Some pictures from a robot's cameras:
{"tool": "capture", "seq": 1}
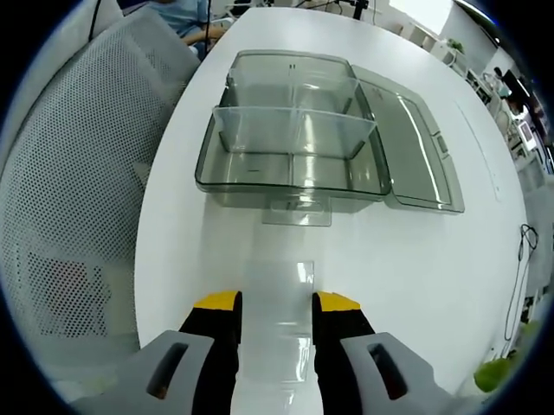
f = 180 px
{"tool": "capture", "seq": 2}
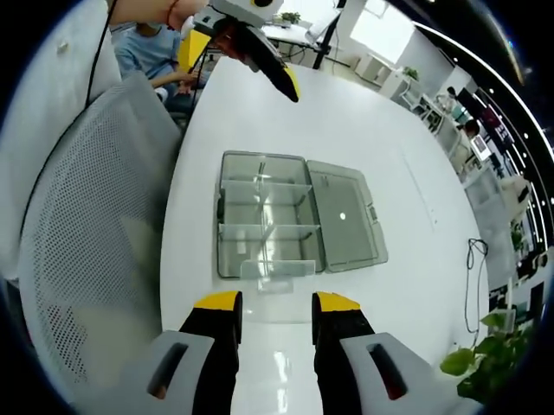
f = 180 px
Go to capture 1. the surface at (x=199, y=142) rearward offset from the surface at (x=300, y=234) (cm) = 2
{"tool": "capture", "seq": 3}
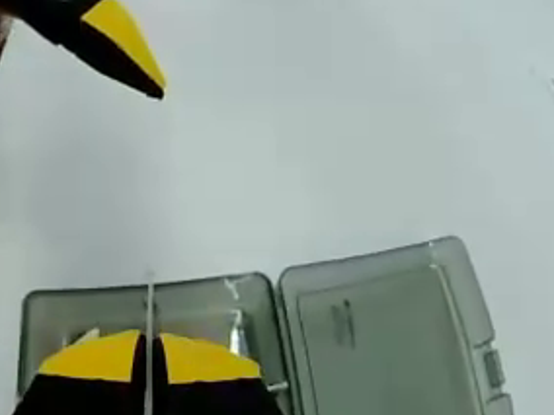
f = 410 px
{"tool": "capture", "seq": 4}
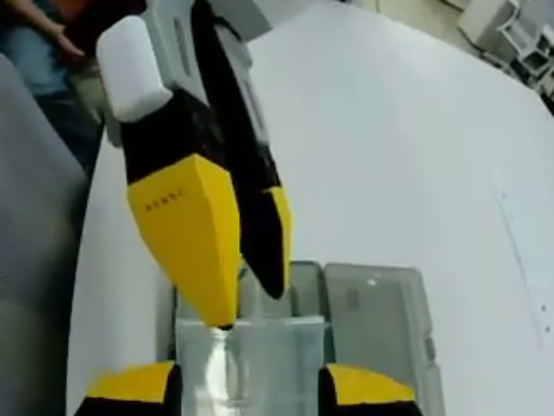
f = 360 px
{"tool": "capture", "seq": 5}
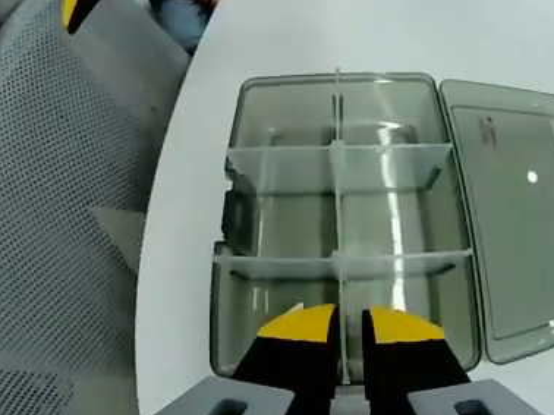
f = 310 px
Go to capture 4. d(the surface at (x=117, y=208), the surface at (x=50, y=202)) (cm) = 6
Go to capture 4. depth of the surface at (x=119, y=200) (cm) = 30
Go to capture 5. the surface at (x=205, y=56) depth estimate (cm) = 26
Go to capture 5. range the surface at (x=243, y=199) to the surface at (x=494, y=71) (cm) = 23
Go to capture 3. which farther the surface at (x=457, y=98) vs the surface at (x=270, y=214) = surface at (x=457, y=98)
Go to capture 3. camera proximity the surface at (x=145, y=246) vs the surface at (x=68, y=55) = surface at (x=145, y=246)
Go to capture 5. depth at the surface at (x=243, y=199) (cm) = 17
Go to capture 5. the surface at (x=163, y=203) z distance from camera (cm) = 21
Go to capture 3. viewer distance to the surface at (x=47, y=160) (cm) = 25
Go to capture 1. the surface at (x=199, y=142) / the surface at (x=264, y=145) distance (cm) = 6
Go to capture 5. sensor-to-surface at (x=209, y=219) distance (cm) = 20
